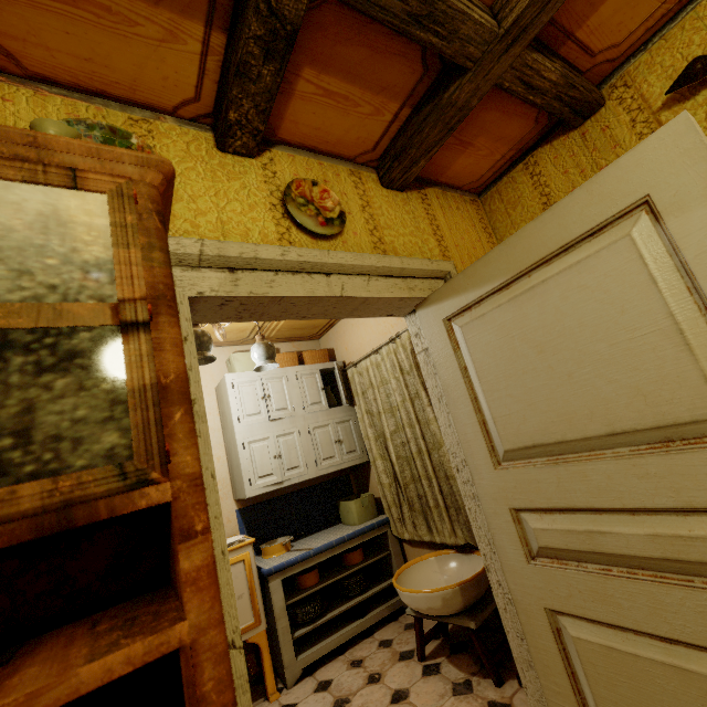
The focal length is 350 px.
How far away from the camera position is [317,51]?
1.30 m

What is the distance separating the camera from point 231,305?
4.18 ft

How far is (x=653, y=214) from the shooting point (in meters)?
1.00

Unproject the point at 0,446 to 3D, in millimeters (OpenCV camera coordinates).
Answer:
(-492, 130, 493)

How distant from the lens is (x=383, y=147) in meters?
1.81

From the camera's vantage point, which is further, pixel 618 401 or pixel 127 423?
pixel 618 401

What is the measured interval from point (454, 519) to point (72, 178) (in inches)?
115

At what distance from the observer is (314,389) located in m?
3.69

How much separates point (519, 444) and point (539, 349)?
383 mm

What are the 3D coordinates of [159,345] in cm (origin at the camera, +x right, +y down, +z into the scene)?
(-35, -1, 64)

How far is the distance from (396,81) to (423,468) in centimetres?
261

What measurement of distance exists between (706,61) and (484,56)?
33.9 inches

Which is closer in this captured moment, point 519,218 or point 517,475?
point 517,475

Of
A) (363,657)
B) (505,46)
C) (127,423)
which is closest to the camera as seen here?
(127,423)

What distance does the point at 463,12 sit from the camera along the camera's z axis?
1.20 metres

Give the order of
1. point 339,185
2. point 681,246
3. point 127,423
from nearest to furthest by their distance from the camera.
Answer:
point 127,423 < point 681,246 < point 339,185

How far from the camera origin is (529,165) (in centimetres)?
211

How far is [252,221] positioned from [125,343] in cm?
94

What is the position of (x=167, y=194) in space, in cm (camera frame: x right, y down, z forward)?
(-43, -37, 82)

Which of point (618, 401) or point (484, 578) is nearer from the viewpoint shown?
point (618, 401)

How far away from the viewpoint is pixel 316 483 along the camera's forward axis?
12.6 ft

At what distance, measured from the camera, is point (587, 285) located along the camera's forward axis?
1138 mm

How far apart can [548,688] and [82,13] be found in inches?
110
